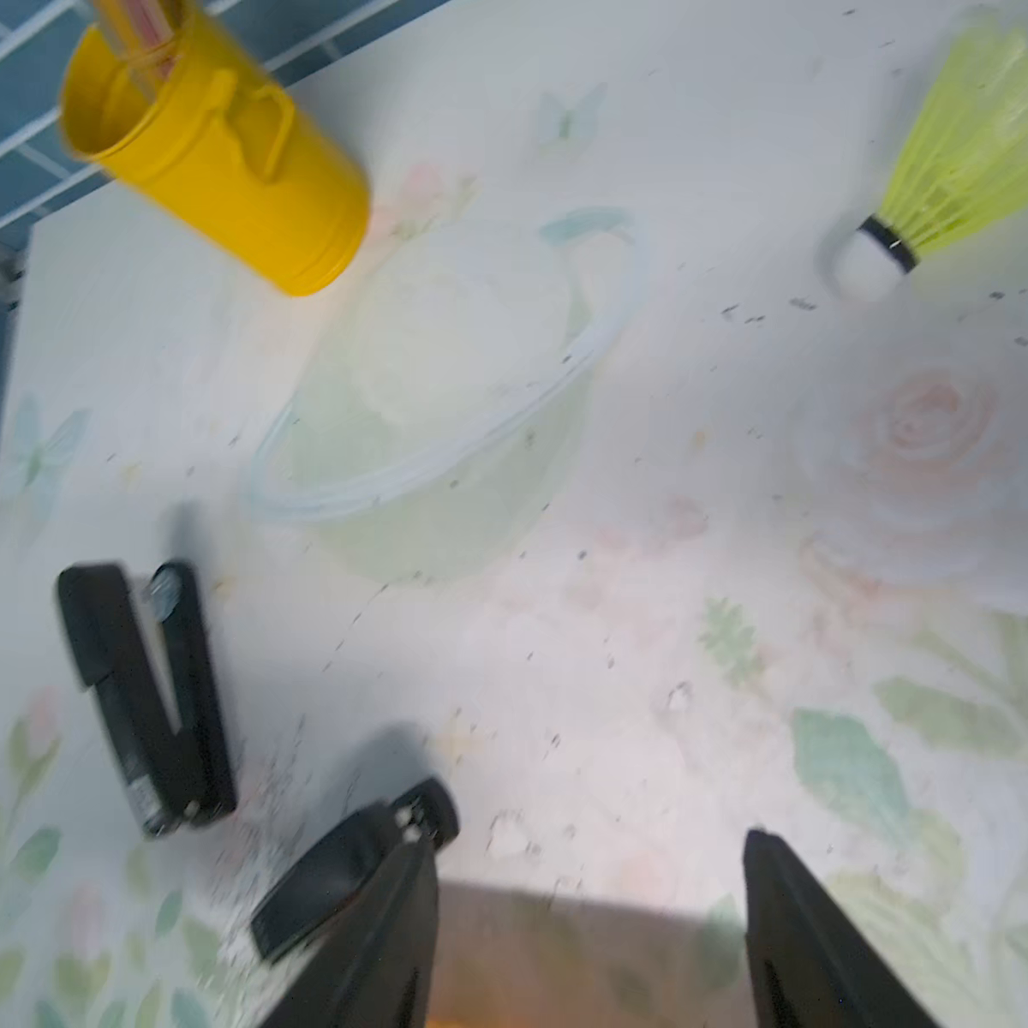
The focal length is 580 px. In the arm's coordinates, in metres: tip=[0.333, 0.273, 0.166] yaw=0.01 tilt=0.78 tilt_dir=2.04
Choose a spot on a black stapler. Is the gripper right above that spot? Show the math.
Black stapler: at (144, 693)
Spot straight below the gripper: (726, 744)
Offset right in the image: about -0.302 m
Offset up in the image: about 0.012 m
Image right, in the arm's axes = (cos(yaw), sin(yaw)) = (cos(0.01), sin(0.01)) = (1.000, 0.010)
Image up, in the arm's axes = (-sin(yaw), cos(yaw)) = (-0.010, 1.000)
Move = offset right * image right + offset up * image up = -0.302 * (1.000, 0.010) + 0.012 * (-0.010, 1.000) = (-0.302, 0.009) m
New position = tip + move = (0.333, 0.273) + (-0.302, 0.009) = (0.031, 0.282) m
Length of the move = sqrt((-0.302)^2 + 0.009^2) = 0.302 m
Lined up (within 0.02 m)? 0.302 >= 0.02, so no
